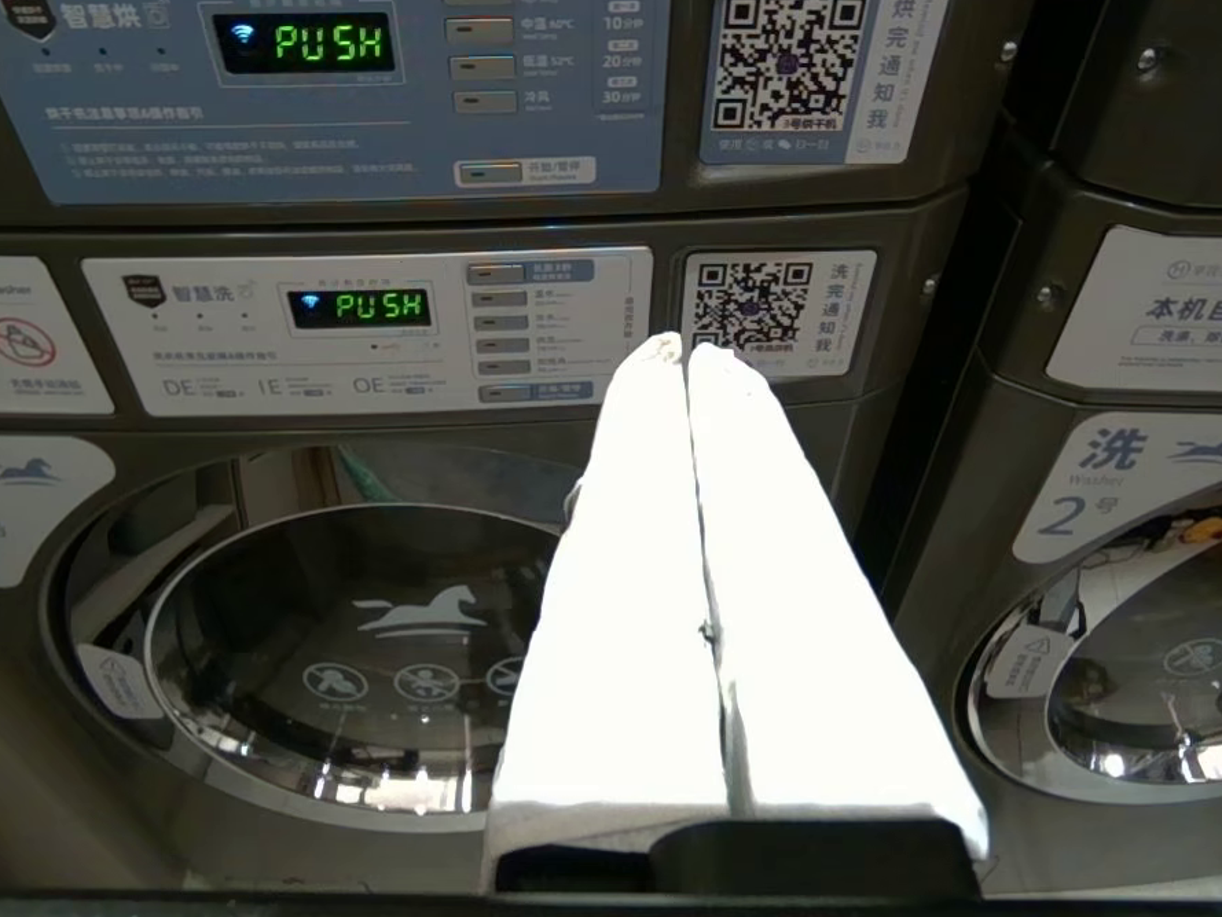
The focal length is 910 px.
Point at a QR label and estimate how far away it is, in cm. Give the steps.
Position in the image: (793, 32)
Endpoints: (716, 61), (857, 61)
Span in the image = 857 - 716 = 141 px
Actual span: about 6.4 cm
Distance from the camera = focal length * actual span / span in the image = 910 * 6.4 / 141 = 41.3 cm
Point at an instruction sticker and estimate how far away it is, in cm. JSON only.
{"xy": [1208, 314], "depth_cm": 50.8}
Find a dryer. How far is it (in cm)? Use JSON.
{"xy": [224, 213], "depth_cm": 42.6}
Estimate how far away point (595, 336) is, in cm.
49.3
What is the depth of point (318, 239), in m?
0.44
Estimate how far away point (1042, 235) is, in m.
0.51
